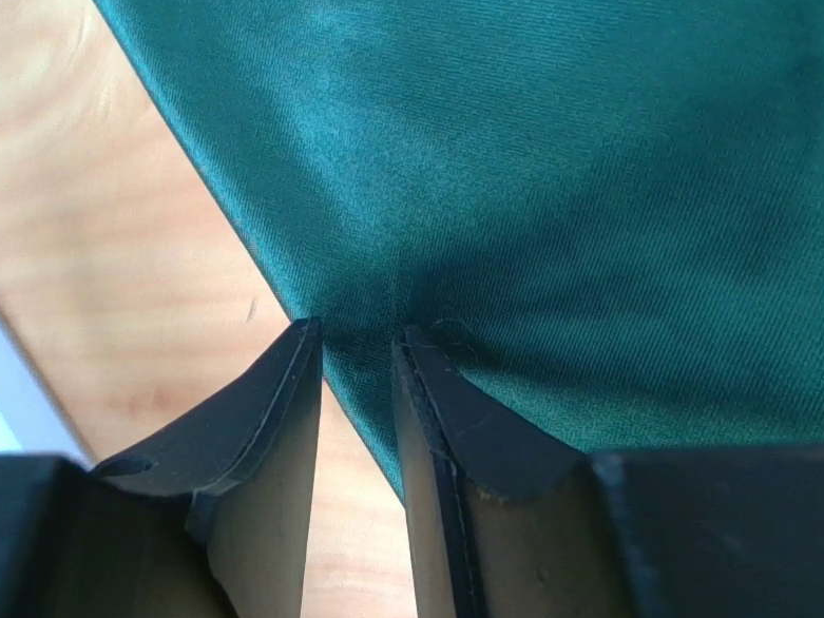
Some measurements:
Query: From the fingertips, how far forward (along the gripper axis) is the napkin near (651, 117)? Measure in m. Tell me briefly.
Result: Along the tool axis, the napkin near (651, 117) sits beyond the tool tip by 0.006 m.
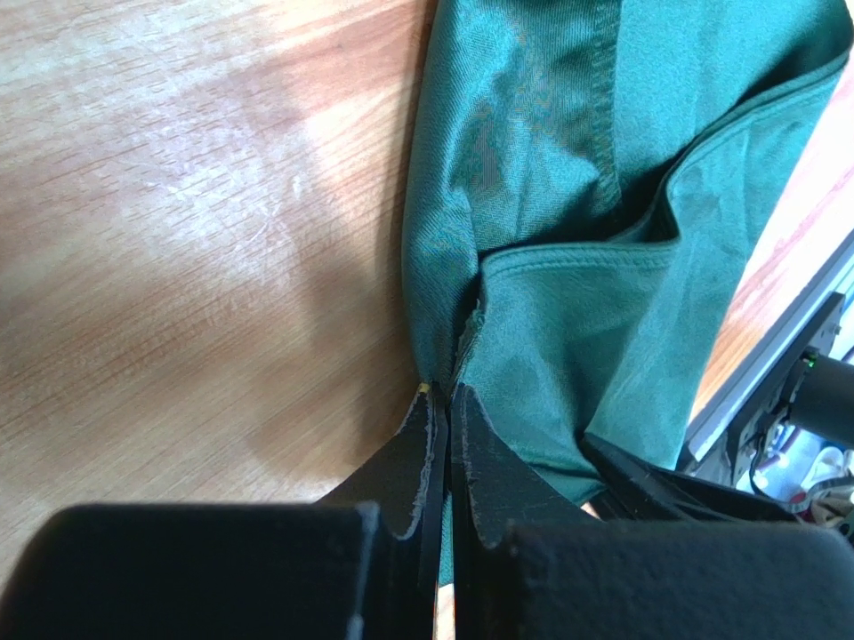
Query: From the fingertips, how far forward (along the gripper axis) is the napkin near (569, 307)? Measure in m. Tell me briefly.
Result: Along the tool axis, the napkin near (569, 307) sits beyond the tool tip by 0.052 m.
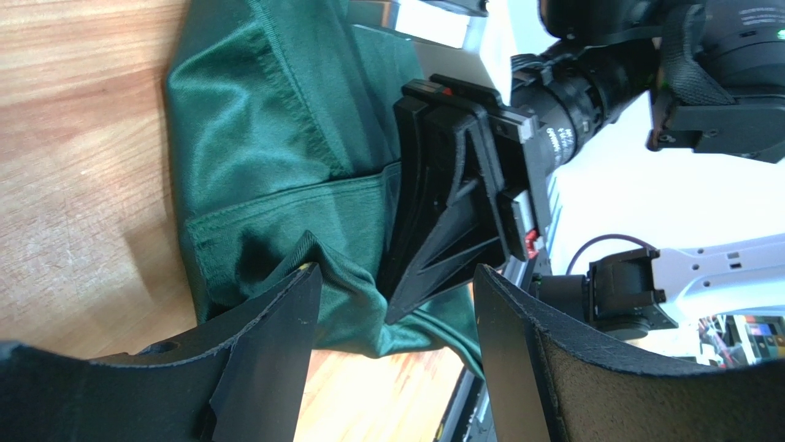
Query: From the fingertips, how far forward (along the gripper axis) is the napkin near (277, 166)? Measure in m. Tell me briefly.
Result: Along the tool axis, the napkin near (277, 166) sits beyond the tool tip by 0.056 m.
